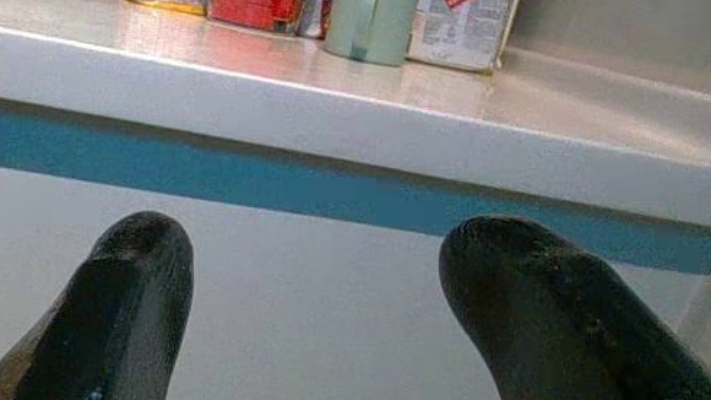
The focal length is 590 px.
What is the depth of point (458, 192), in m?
0.342
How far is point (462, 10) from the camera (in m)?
0.643
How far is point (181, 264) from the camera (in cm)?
10.0
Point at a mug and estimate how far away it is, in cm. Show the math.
Location: (371, 12)
Endpoints: (333, 7), (412, 24)
Size in the image = sqrt((412 - 333)^2 + (24 - 7)^2) = 81 px
True size: about 7.5 cm
Distance = focal length * true size / size in the image = 590 * 7.5 / 81 = 54.6 cm
